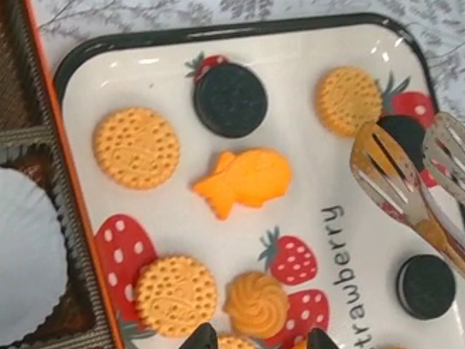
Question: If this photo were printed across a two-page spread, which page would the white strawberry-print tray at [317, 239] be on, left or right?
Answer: right

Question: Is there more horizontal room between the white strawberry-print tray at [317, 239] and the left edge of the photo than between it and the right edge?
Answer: yes

